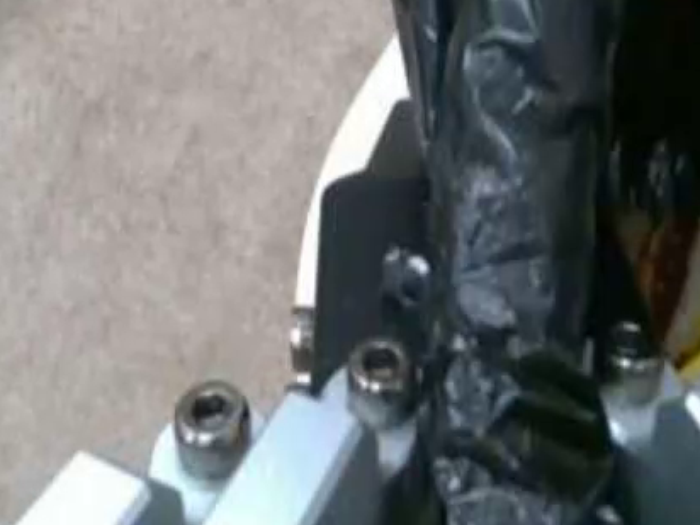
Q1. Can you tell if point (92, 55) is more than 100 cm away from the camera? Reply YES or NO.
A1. NO

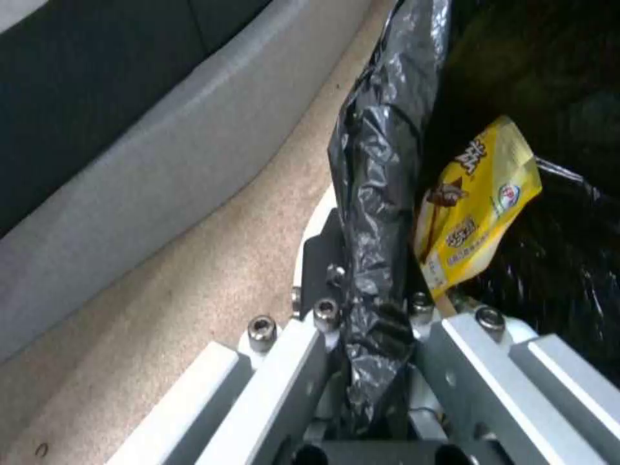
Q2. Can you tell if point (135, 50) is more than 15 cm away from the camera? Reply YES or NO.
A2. YES

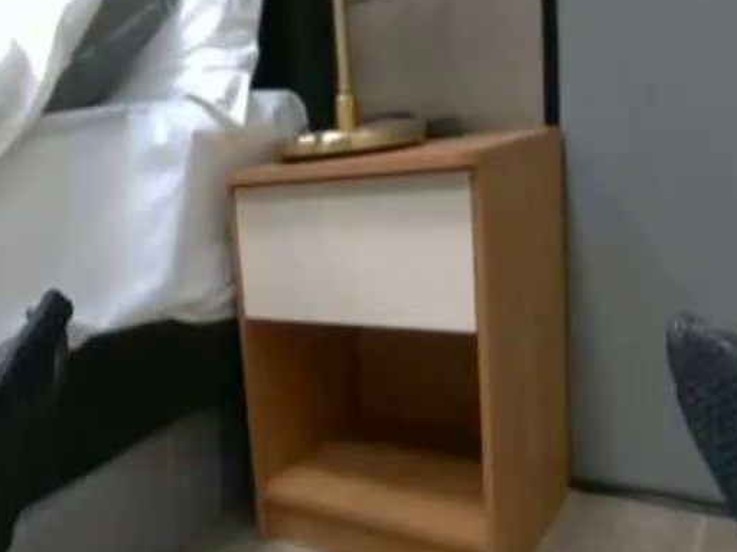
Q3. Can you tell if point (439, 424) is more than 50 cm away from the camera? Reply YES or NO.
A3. YES

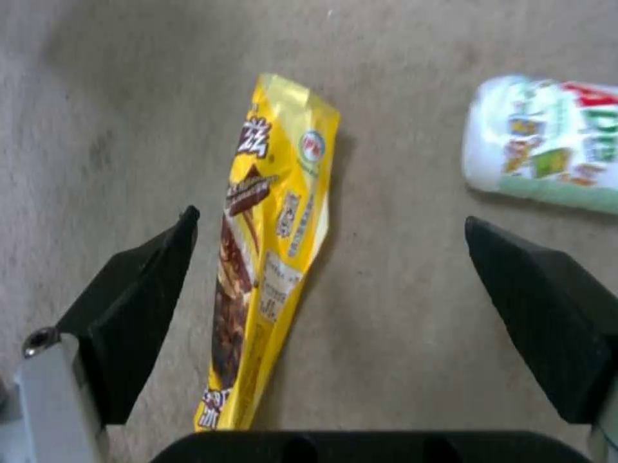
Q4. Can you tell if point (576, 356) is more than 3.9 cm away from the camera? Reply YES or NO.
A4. YES

